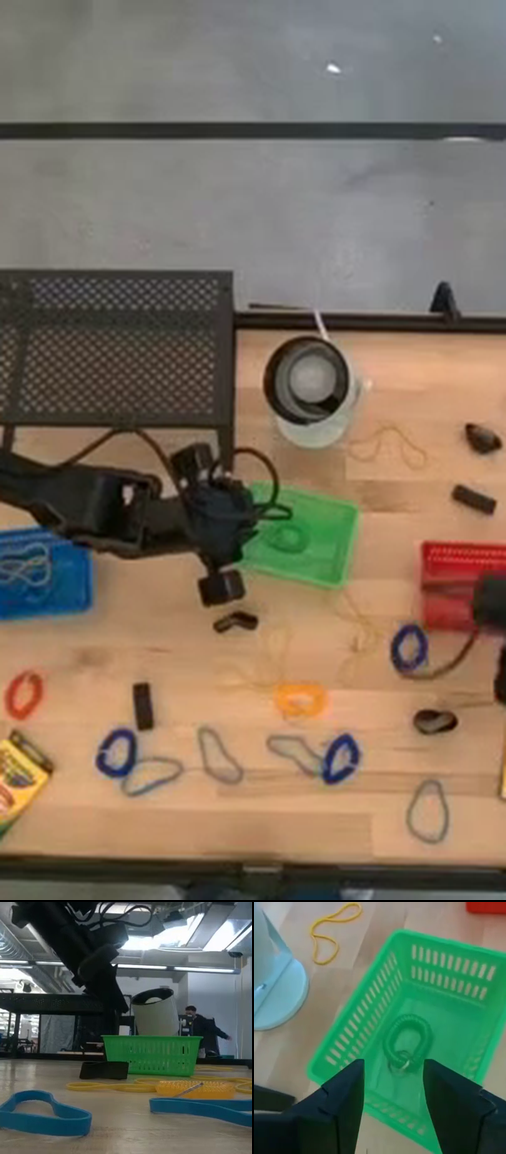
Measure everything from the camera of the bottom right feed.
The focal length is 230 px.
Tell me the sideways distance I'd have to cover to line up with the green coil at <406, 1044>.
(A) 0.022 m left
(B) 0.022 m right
B
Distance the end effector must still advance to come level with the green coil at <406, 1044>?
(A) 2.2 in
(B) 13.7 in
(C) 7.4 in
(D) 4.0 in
D
